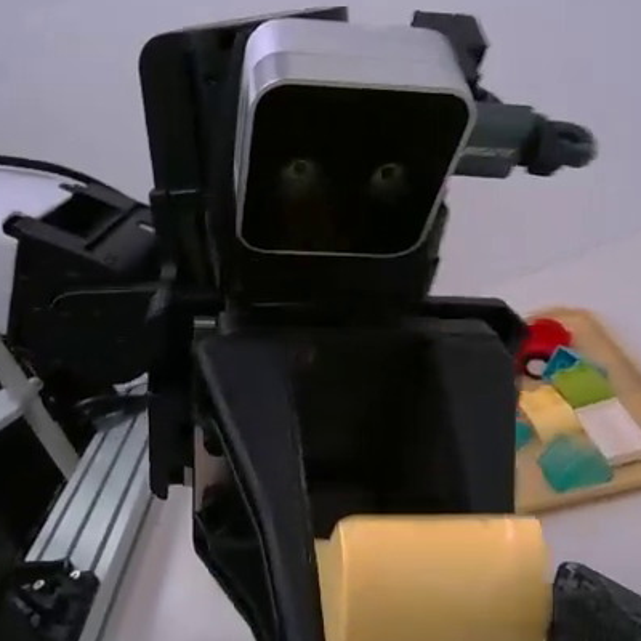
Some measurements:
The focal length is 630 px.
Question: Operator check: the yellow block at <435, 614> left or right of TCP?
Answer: Right, as far as I can tell.

